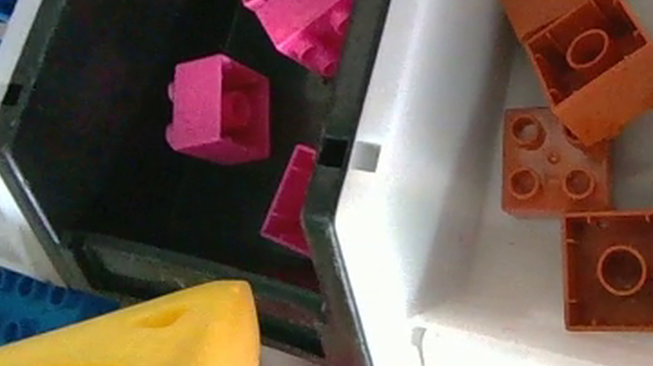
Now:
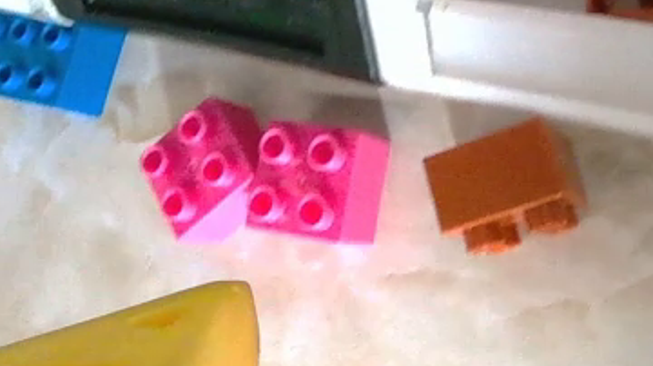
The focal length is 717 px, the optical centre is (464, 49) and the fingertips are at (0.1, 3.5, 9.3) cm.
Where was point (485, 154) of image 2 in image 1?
out of view
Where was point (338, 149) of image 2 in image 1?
out of view
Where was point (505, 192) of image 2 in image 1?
out of view
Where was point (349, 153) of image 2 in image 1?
out of view
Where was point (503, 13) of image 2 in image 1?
[490, 343]
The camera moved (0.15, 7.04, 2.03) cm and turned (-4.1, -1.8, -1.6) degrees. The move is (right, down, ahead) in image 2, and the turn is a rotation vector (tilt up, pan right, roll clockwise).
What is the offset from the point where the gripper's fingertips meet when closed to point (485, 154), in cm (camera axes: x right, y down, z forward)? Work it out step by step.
In image 1: out of view, so can't triangulate
Estimated depth ~ 17.0 cm
Right of the camera = (x - centre x) * depth / focal length = (485 - 464) * 17.0 / 717 = 0.5 cm
Down from the camera = (y - centre y) * depth / focal length = (154 - 49) * 17.0 / 717 = 2.5 cm
From the fingertips = (right, down, depth) - fingertips = (0.5, 2.5, 17.0) - (0.1, 3.5, 9.3) = (0.4, -1.0, 7.7) cm
Between the fingers? no
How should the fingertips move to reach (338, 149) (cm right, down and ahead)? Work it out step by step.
In image 1: out of view, so can't triangulate
Estimated depth ~ 19.1 cm
Right of the camera = (x - centre x) * depth / focal length = (338 - 464) * 19.1 / 717 = -3.4 cm
Down from the camera = (y - centre y) * depth / focal length = (149 - 49) * 19.1 / 717 = 2.7 cm
From the fingertips = (right, down, depth) - fingertips = (-3.4, 2.7, 19.1) - (0.1, 3.5, 9.3) = (-3.5, -0.8, 9.8) cm
Between the fingers? no
